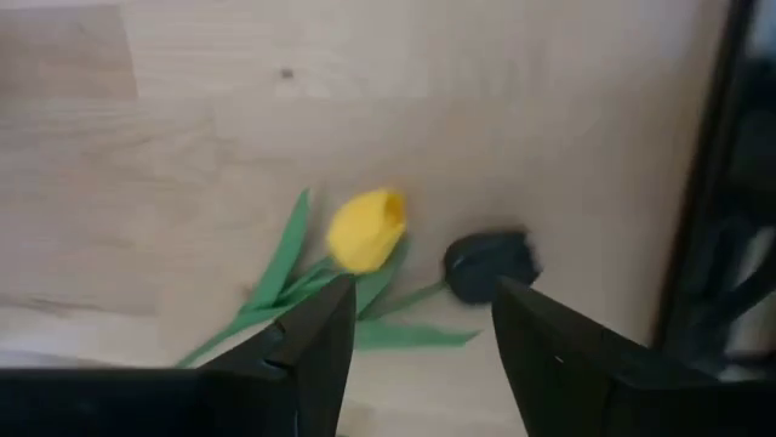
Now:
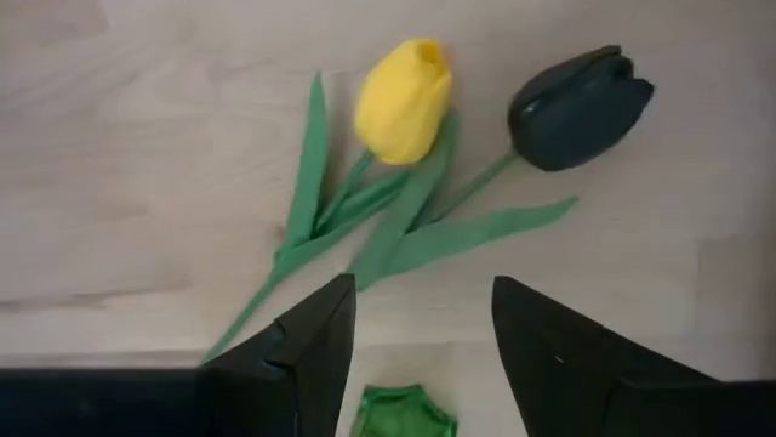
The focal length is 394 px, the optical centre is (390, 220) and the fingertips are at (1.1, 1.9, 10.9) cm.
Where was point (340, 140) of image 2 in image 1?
[312, 235]
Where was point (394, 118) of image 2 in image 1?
[358, 246]
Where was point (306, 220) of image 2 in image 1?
[273, 291]
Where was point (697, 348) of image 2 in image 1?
out of view
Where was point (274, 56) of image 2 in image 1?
[274, 159]
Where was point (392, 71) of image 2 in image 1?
[363, 211]
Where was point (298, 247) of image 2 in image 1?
[261, 309]
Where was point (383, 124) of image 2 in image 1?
[351, 248]
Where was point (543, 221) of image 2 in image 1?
[454, 342]
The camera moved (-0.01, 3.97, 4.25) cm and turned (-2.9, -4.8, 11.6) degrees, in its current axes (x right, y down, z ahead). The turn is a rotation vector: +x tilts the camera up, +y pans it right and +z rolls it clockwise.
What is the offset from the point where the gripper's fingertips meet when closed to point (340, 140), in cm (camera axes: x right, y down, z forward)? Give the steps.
Same point in image 1: (312, 235)
Lens distortion: small
With the camera's turn undone = (312, 235) rotated by (2.9, 4.8, -11.6) degrees = (348, 227)
Disparity in y = 227 - 140 = 87 px
Pixels from centre = 227 - 220 = 7 px
Depth = (focal length · move down - pixels from centre · move ahead) / disparity = (394 · 3.97 - 7 · 4.25) / 87 = (1564.18 - 29.75) / 87 = 1534.43 / 87 = 17.6 cm
Right of the camera = (x - centre x) · depth / focal length = (340 - 390) · 17.6 / 394 = -2.2 cm
Down from the camera = (y - centre y) · depth / focal length = (140 - 220) · 17.6 / 394 = -3.6 cm
From the fingertips = (right, down, depth) - fingertips = (-2.2, -3.6, 17.6) - (1.1, 1.9, 10.9) = (-3.3, -5.5, 6.7) cm
Between the fingers? no
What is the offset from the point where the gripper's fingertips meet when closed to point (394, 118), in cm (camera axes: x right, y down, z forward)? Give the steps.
Same point in image 1: (358, 246)
Lens distortion: small
With the camera's turn undone = (358, 246) rotated by (2.9, 4.8, -11.6) degrees = (395, 229)
Disparity in y = 229 - 118 = 111 px
Pixels from centre = 229 - 220 = 9 px
Depth = (focal length · move down - pixels from centre · move ahead) / disparity = (394 · 3.97 - 9 · 4.25) / 111 = (1564.18 - 38.25) / 111 = 1525.93 / 111 = 13.7 cm
Right of the camera = (x - centre x) · depth / focal length = (394 - 390) · 13.7 / 394 = 0.1 cm
Down from the camera = (y - centre y) · depth / focal length = (118 - 220) · 13.7 / 394 = -3.5 cm
From the fingertips = (right, down, depth) - fingertips = (0.1, -3.5, 13.7) - (1.1, 1.9, 10.9) = (-1.0, -5.4, 2.8) cm
Between the fingers? no
